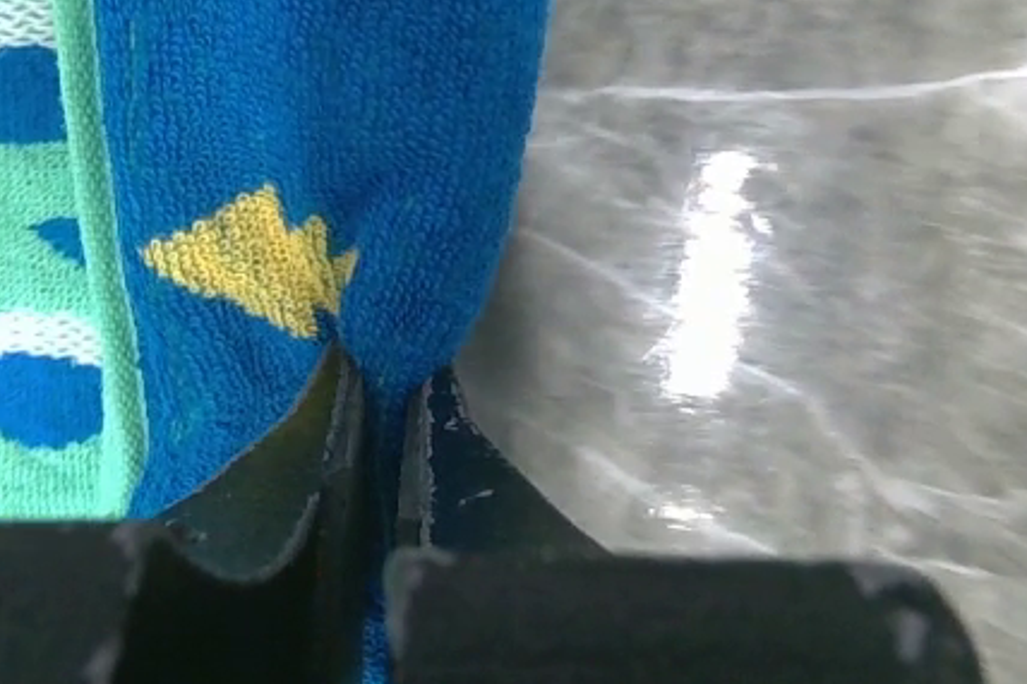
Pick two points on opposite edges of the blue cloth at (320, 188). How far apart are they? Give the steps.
True size ≈ 6.0 cm
Endpoints: (113, 188), (514, 188)
Size in the image = 514 - 113 = 401 px
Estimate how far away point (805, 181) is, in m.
0.148
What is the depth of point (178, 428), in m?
0.151
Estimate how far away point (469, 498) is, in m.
0.087
